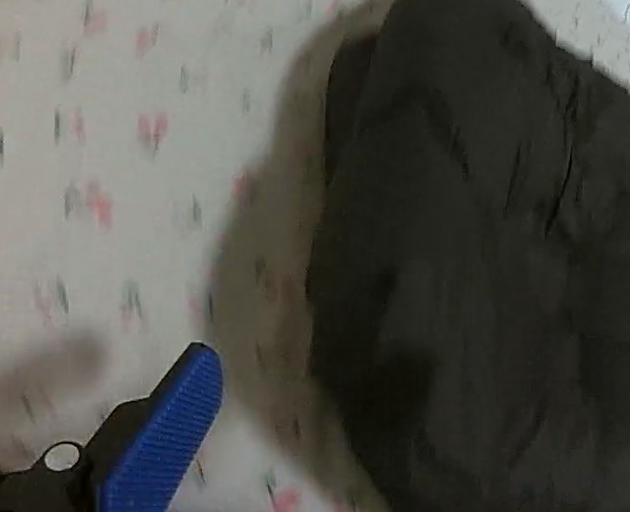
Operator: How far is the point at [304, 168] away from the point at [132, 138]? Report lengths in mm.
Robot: Roughly 82 millimetres
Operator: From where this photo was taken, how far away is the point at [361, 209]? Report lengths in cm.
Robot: Roughly 18 centimetres
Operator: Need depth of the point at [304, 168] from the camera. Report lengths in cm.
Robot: Roughly 24 centimetres
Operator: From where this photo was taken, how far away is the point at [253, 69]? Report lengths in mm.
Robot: Roughly 239 millimetres
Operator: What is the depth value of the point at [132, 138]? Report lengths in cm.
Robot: Roughly 20 centimetres
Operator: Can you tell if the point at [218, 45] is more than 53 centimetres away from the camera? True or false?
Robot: False
